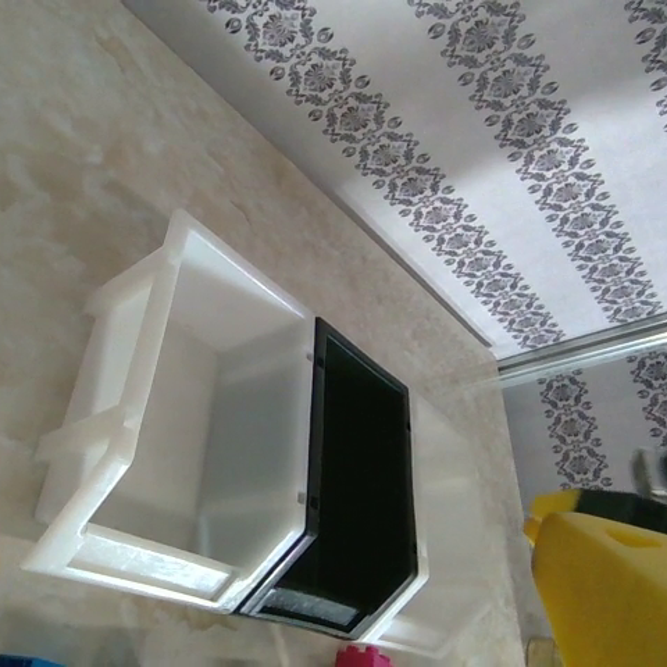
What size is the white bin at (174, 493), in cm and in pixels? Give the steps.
Real size ~ 18.4 cm
Edges: (148, 593), (224, 244)
Size in the image = sqrt((224 - 148)**2 + (593 - 244)**2) = 357 px
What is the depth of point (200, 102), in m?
0.480
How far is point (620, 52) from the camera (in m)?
0.478
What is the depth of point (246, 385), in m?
0.354
